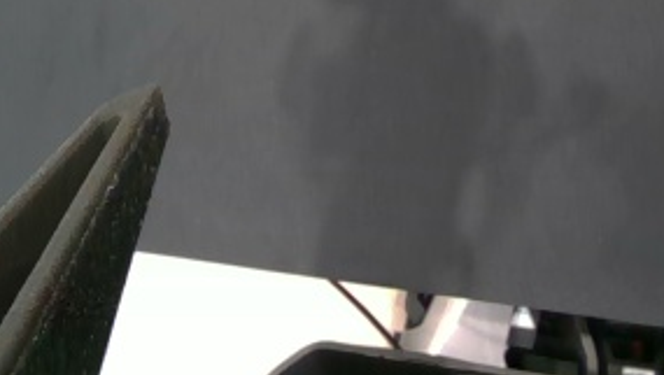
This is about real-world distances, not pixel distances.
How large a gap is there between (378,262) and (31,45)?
21.7 cm

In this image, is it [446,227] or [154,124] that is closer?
[154,124]

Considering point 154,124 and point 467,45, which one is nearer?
point 154,124

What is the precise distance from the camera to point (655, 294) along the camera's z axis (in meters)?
0.41

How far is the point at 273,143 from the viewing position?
40.6 cm

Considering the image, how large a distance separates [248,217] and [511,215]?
0.14 meters

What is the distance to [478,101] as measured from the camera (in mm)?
386

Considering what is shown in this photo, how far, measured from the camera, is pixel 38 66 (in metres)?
0.41

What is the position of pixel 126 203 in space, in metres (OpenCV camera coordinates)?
(-0.029, 0.002, 0.111)

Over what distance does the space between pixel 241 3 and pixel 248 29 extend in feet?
0.04

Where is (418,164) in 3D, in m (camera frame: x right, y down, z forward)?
(0.047, -0.013, 0.401)

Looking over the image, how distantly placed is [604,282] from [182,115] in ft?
0.81

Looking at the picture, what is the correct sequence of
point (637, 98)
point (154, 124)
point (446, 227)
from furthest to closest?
point (446, 227) > point (637, 98) > point (154, 124)

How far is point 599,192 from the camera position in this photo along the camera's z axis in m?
0.40

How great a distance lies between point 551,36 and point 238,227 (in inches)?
7.72

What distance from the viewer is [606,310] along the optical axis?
1.368 ft

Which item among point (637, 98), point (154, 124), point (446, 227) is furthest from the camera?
point (446, 227)

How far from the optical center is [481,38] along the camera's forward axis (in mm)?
375

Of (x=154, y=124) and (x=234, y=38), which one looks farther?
(x=234, y=38)

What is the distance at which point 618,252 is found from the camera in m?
0.41

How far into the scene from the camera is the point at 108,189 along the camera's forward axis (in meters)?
0.10

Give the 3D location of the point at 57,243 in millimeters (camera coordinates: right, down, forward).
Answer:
(-32, 6, 90)

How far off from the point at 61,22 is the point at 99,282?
331 mm
